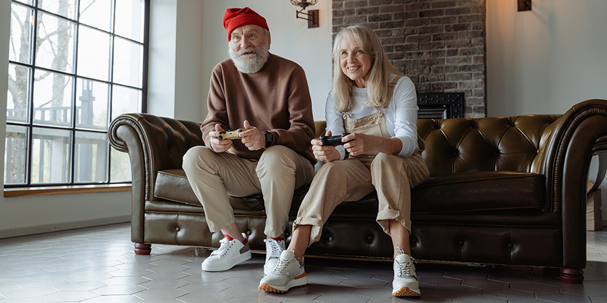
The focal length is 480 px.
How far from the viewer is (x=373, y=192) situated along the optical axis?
6.61 feet

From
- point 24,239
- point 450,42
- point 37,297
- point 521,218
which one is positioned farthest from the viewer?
point 450,42

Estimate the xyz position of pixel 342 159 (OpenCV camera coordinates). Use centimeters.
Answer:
(17, 3, 200)

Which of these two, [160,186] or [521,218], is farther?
[160,186]

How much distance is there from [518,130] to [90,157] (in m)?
3.47

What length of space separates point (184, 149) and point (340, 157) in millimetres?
1050

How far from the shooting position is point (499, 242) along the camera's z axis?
1911mm

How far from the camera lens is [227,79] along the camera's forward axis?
7.50ft

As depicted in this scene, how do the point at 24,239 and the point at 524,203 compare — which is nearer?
the point at 524,203

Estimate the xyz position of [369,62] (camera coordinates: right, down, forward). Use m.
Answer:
(0.28, -0.39, 2.06)

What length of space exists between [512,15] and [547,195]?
3.13 m

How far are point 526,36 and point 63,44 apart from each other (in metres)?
4.10

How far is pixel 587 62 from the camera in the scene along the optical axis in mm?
4238

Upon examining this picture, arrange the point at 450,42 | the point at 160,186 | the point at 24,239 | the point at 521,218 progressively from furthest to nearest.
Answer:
the point at 450,42 → the point at 24,239 → the point at 160,186 → the point at 521,218

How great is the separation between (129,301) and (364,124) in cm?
114

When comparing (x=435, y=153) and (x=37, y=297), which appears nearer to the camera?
(x=37, y=297)

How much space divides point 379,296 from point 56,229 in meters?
2.74

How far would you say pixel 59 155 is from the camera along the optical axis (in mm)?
3859

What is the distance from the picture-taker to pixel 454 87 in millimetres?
4438

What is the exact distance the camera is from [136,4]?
5008mm

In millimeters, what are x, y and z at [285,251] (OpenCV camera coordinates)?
(-65, 364, 1727)

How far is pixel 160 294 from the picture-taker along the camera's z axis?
165 centimetres

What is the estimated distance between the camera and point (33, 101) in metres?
3.60
